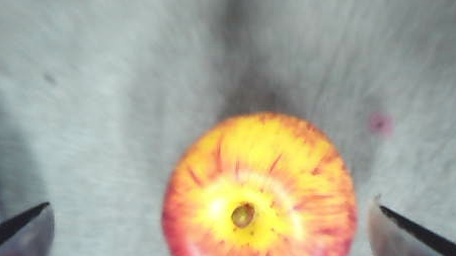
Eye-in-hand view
How far is the apple beyond where the jaws currently end, along the gripper axis in cm? Use a full sentence.
Along where the gripper points, the separation between its tips and the apple is 2.2cm.
Can you see if the apple is left of the fingertips? True or false?
False.
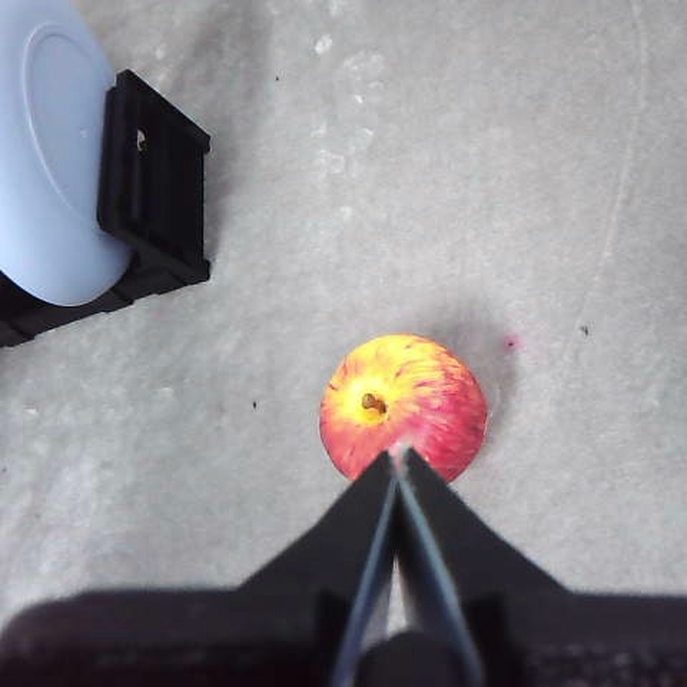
How far is the apple beyond where the jaws currently end, along the gripper axis in cm? Use a full sentence.
Along where the gripper points, the separation between its tips and the apple is 13.6cm.
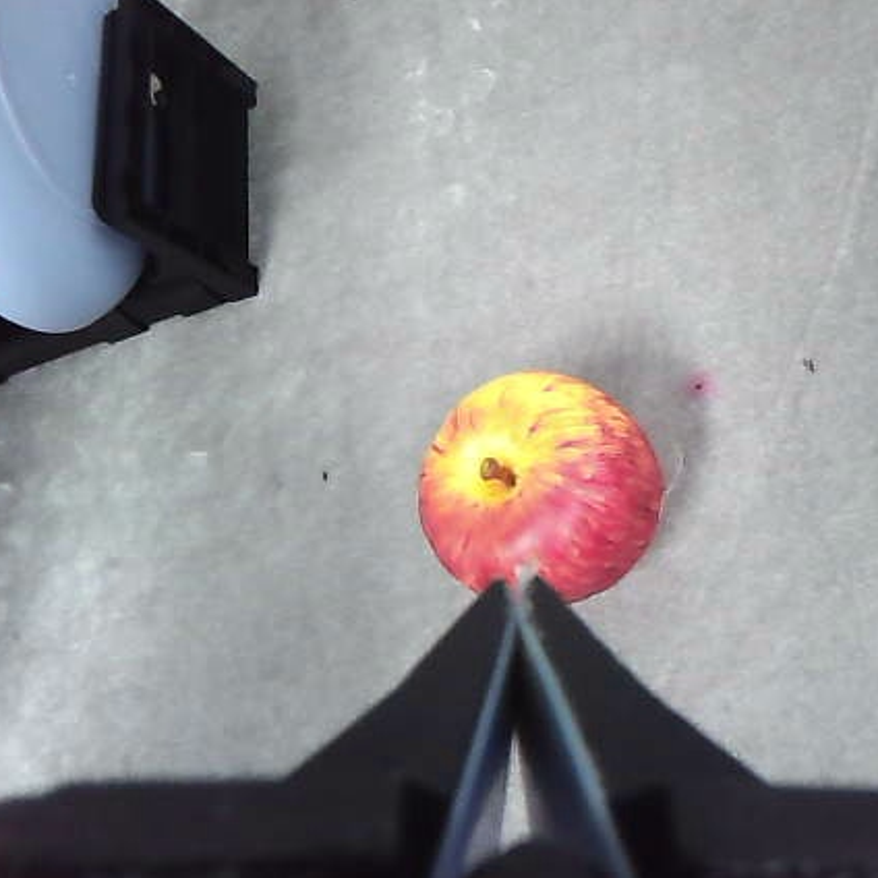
How far is the apple beyond where the jaws currently end, along the gripper axis in cm? Use a full sentence.
Along where the gripper points, the separation between its tips and the apple is 13.3cm.
